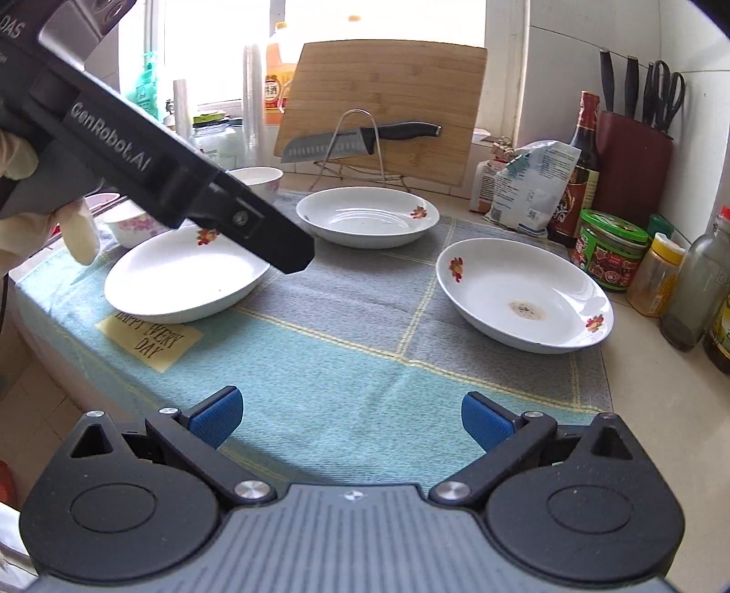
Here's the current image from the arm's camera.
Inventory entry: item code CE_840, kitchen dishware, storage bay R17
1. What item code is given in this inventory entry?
CE_840
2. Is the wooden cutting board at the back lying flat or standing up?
Standing up
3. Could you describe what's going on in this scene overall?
A gripper with blue-padded fingers faces a counter covered by a blue and grey cloth, with white floral-patterned dishes set out on it. Behind them are a wooden cutting board, a large knife, a knife block and assorted bottles and jars near a bright window. Another dark device labelled GenRobot.AI reaches in from the left, held by a gloved hand.
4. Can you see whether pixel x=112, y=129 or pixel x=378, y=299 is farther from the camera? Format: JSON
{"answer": "pixel x=378, y=299"}
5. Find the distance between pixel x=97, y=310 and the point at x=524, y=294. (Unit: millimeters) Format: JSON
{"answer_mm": 456}
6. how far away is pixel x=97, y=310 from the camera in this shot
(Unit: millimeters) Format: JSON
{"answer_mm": 285}
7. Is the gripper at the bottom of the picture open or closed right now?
The gripper is open.
